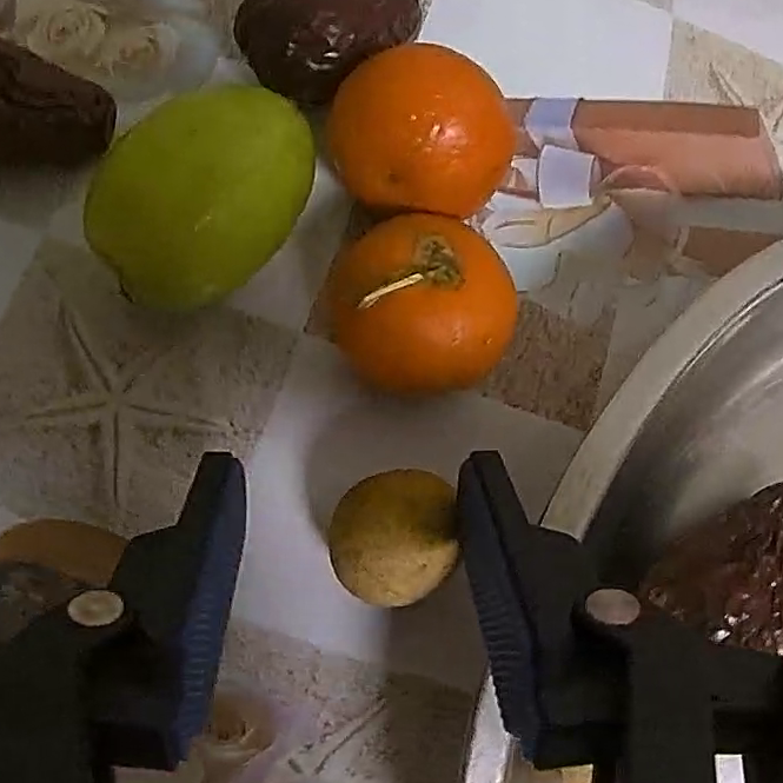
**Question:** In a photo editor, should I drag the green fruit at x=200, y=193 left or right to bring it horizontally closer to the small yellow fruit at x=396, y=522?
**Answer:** right

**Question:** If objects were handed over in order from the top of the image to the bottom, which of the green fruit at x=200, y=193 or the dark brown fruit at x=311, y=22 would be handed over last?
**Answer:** the green fruit

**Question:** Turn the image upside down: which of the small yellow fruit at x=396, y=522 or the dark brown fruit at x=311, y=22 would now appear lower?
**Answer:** the dark brown fruit

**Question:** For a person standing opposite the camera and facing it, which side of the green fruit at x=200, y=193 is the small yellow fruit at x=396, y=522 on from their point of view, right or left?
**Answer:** left

